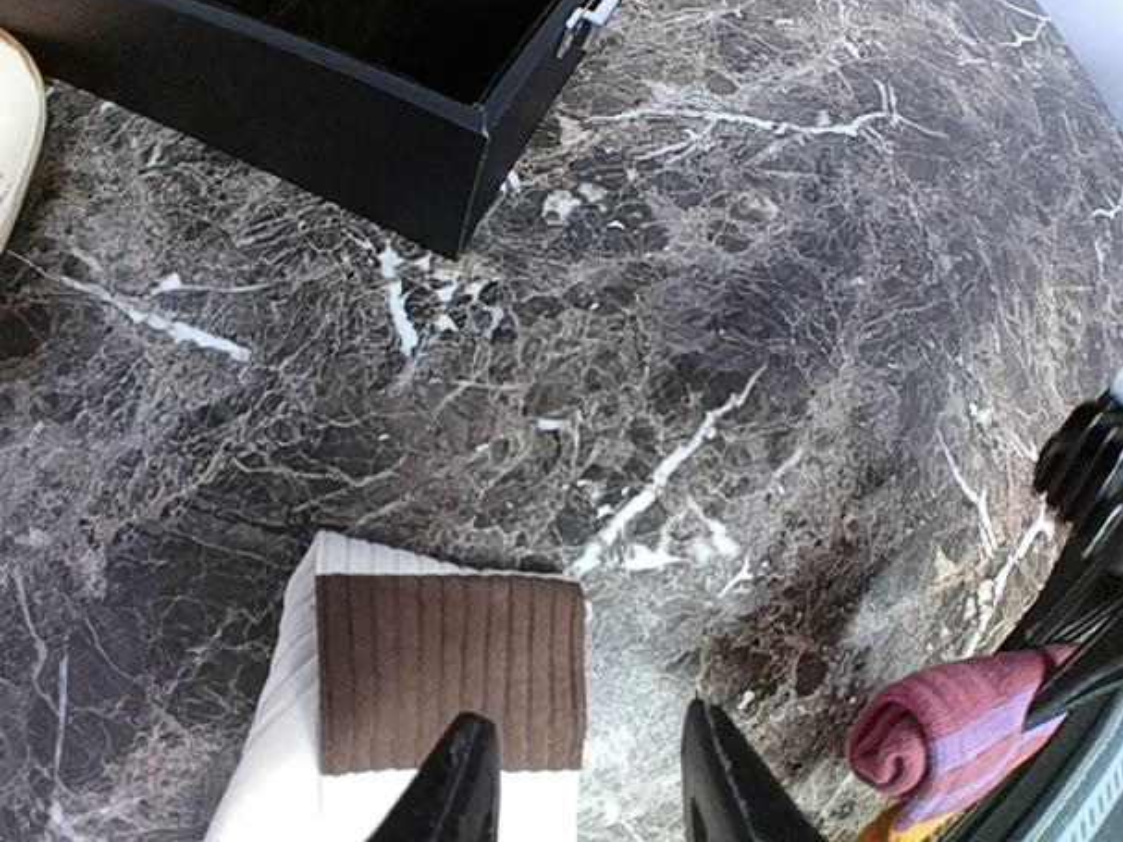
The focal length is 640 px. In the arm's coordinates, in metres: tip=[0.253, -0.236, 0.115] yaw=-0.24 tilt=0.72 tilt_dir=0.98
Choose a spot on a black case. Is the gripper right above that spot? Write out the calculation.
Black case: pixel (278, 56)
Spot straight below the gripper: (500, 655)
Gap right in the image ≈ -0.072 m
Gap up in the image ≈ 0.150 m
Image right, in the arm's axes = (cos(yaw), sin(yaw)) = (cos(-0.24), sin(-0.24)) = (0.971, -0.238)
Image up, in the arm's axes = (-sin(yaw), cos(yaw)) = (0.238, 0.971)
Move = gap right · image right + gap up · image up = -0.072 · (0.971, -0.238) + 0.150 · (0.238, 0.971) = (-0.034, 0.163) m
Target = tip + move = (0.253, -0.236) + (-0.034, 0.163) = (0.219, -0.073) m
Distance to move = √((-0.034)² + 0.163²) = 0.167 m
Lined up (within 0.02 m)? 0.167 ≥ 0.02, so no
